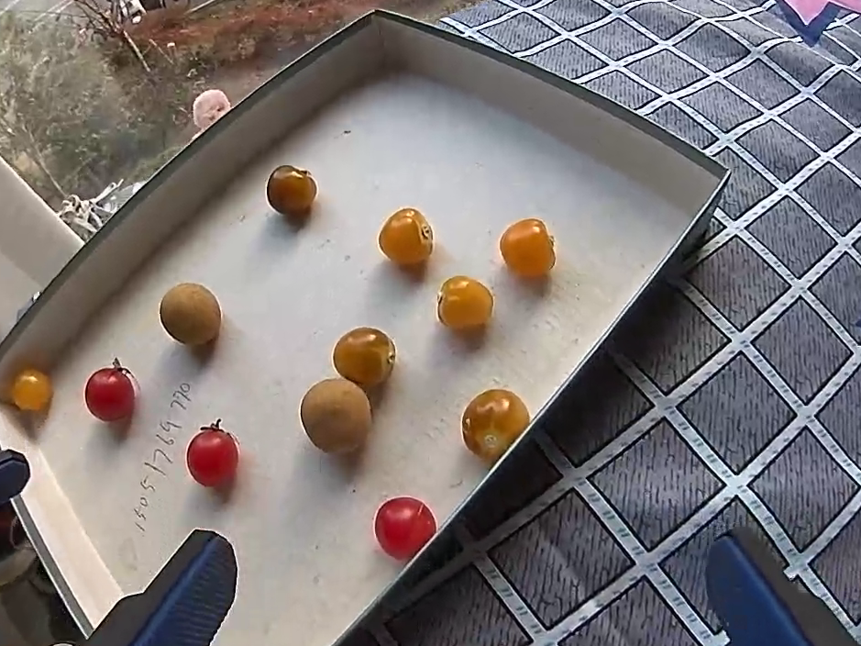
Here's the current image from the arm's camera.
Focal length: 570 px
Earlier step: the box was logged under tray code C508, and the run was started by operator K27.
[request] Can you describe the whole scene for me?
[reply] An open, shallow box with a pale interior lies tilted across the view, with small round fruits scattered inside and handwritten digits on its base. A dark cloth with a light grid pattern spreads out on the right. At the upper left there are plants and reddish-brown ground, and dark blue gripper fingers reach in from the edges.
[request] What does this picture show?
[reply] A shallow white box holding small round fruits in red, orange and brown sits on a checked cloth, with gripper fingers visible at the bottom of the view.
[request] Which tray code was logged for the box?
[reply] Tray code C508
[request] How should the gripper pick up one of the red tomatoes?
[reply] Close gently around its sides with light force so the skin doesn't split.
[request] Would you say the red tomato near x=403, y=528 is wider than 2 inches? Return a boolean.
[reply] False
